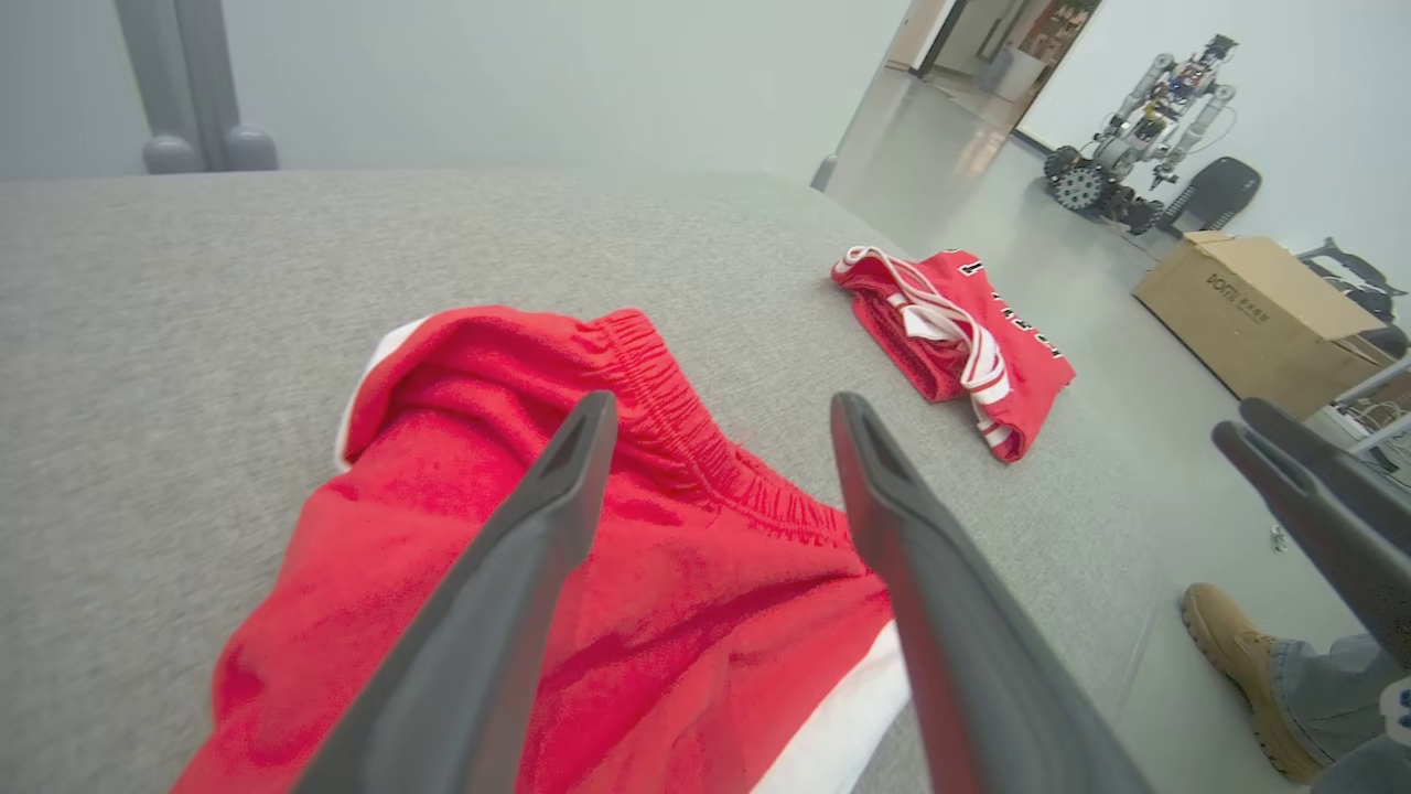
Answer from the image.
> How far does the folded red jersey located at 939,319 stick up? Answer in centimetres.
3.9cm
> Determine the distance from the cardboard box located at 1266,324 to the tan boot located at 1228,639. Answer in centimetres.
132.7cm
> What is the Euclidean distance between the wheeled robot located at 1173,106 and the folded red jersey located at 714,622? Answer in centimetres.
350.0cm
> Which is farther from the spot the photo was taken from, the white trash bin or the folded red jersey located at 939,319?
The white trash bin
